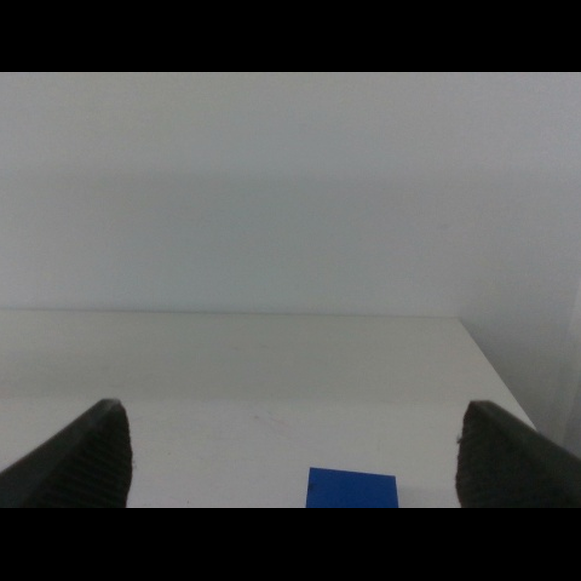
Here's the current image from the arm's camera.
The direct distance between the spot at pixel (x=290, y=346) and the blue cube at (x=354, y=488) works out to 26.6cm.
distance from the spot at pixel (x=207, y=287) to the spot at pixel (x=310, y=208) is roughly 15.5cm
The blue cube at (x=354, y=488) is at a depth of 32.9cm.
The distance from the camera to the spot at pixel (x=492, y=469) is 10.5cm.
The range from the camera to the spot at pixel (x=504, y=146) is 60.3cm.
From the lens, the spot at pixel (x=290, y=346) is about 58.6cm away.
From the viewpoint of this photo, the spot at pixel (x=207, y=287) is 65.6cm away.
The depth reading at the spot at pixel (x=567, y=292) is 66.1cm.
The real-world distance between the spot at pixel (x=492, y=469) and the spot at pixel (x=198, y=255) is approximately 56.2cm.
